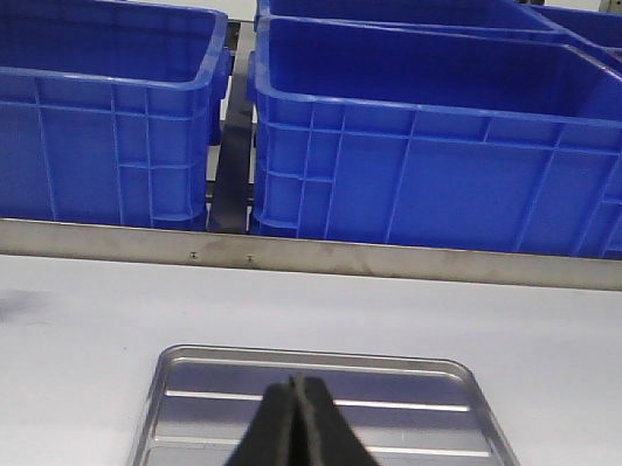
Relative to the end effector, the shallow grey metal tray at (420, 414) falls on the right.
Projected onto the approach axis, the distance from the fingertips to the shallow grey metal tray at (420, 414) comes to 24.8 cm.
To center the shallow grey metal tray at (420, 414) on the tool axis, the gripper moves 9.0 cm to the right and 16.9 cm down.
